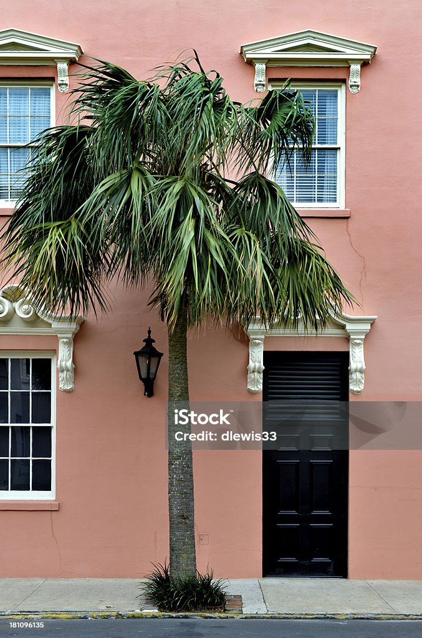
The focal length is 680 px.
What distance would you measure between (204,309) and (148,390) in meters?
2.15

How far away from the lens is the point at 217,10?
8.78 m

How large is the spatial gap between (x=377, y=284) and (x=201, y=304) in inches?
126

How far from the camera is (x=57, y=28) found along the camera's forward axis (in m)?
8.77

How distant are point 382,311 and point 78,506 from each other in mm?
4525

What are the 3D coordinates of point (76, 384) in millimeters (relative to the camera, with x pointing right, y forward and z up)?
(-1696, 8570, -828)

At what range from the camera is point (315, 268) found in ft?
22.7

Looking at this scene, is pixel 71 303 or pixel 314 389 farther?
pixel 314 389

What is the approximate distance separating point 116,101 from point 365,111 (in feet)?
11.9

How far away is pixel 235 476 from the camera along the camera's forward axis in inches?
335

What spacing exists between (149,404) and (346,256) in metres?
3.12

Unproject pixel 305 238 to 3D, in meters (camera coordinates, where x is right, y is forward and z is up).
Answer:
(1.04, 7.52, 0.89)

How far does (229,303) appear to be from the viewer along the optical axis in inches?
267

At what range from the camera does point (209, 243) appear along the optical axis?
634 cm

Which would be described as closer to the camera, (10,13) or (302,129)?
(302,129)

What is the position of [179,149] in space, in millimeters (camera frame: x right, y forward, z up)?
(-303, 6613, 1651)

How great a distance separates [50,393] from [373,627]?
184 inches

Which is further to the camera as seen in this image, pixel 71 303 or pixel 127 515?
pixel 127 515

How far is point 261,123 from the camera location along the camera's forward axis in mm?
7152

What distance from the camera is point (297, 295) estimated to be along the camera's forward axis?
22.5ft

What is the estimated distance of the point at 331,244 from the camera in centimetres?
865
